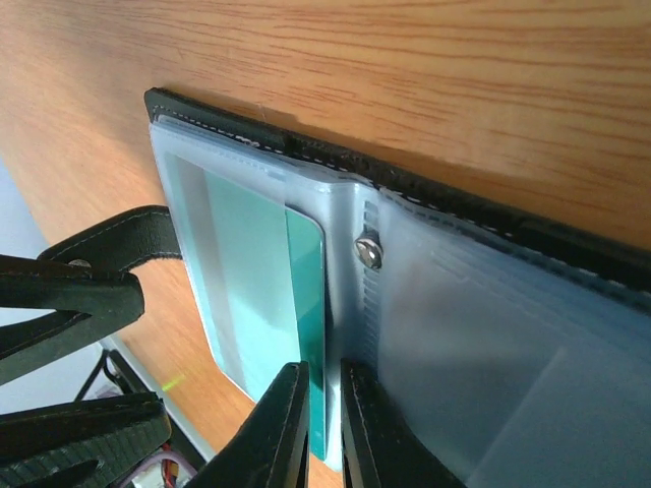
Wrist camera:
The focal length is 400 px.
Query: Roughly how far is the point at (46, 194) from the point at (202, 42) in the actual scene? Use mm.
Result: 327 mm
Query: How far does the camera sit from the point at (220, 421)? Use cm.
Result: 25.1 cm
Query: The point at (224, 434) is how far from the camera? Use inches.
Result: 10.3 in
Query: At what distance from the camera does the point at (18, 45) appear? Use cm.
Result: 18.4 cm
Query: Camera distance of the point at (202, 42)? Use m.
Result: 0.084 m
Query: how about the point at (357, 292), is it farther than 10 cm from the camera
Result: nope
